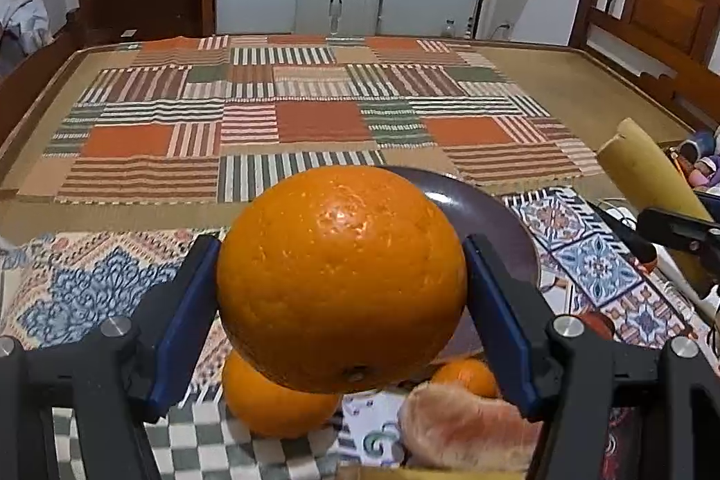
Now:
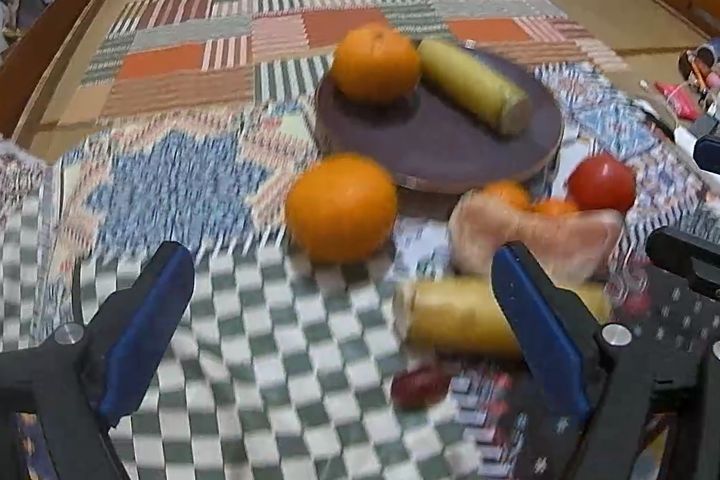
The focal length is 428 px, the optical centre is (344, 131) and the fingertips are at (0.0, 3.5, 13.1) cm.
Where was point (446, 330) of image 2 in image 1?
out of view
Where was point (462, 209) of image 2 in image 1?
[416, 396]
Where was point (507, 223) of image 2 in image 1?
[465, 411]
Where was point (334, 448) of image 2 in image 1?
out of view
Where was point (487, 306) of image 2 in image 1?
out of view
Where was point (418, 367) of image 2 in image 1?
out of view
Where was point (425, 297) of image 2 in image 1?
out of view
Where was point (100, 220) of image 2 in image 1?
[34, 343]
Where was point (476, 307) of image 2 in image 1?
out of view
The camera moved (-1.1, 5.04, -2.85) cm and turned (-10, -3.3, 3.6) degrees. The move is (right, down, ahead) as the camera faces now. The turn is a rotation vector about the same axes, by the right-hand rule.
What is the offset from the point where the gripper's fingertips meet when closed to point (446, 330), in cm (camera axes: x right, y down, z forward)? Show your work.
Same point in image 1: out of view, so can't triangulate
Estimated depth ≈ 17.7 cm
Right of the camera ≈ 4.7 cm
Down from the camera ≈ 9.1 cm
Offset = (right, down, depth) - fingertips = (4.7, 9.1, 17.7) - (0.0, 3.5, 13.1) = (4.7, 5.6, 4.6) cm
Between the fingers? no
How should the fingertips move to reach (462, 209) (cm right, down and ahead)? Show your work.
Same point in image 1: (416, 396)
Lens distortion: too large to triangulate
Estimated depth ≈ 21.7 cm
Right of the camera ≈ 6.2 cm
Down from the camera ≈ 4.1 cm
Offset = (right, down, depth) - fingertips = (6.2, 4.1, 21.7) - (0.0, 3.5, 13.1) = (6.2, 0.6, 8.6) cm
Between the fingers? no
